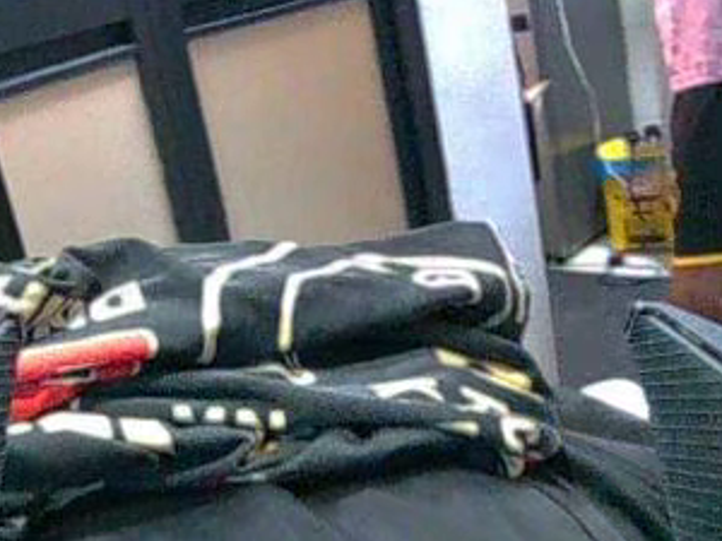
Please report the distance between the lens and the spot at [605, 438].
0.406 m

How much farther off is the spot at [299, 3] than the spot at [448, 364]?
0.699 m

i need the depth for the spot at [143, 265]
0.309 m

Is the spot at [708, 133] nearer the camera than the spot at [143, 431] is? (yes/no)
no

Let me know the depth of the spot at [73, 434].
0.254 m

